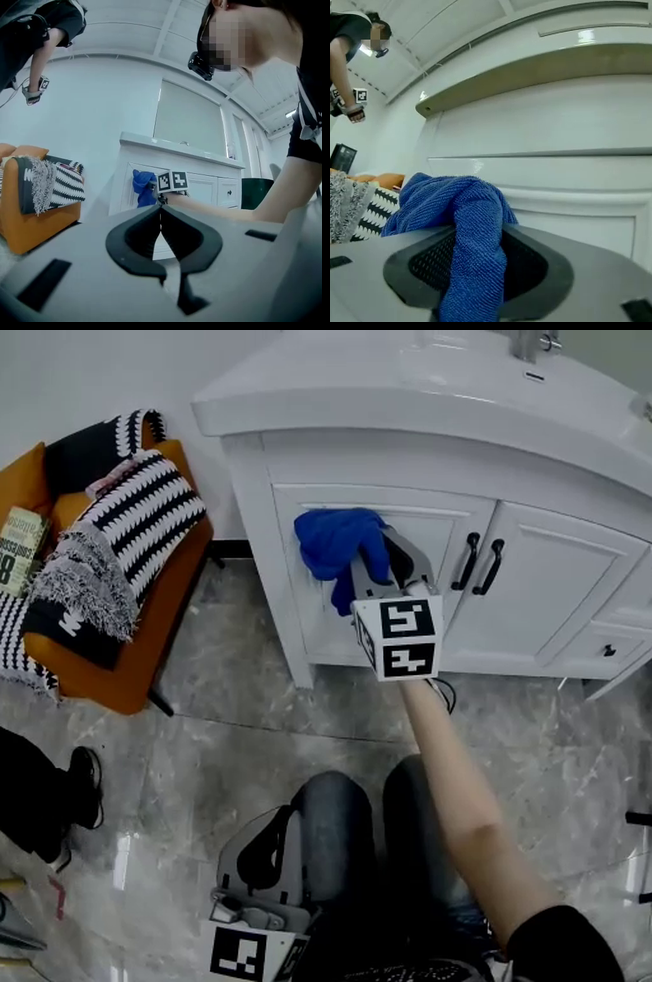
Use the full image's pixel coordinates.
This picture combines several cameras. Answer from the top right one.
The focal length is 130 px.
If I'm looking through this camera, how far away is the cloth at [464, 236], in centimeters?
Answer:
around 7.8 centimeters
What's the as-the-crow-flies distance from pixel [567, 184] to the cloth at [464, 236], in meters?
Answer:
around 0.084 meters
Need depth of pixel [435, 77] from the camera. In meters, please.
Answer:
around 1.801 meters
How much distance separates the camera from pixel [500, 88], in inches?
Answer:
around 6.1 inches
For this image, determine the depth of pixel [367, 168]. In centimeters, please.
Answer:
around 212.9 centimeters
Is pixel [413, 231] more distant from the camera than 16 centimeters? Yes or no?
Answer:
no
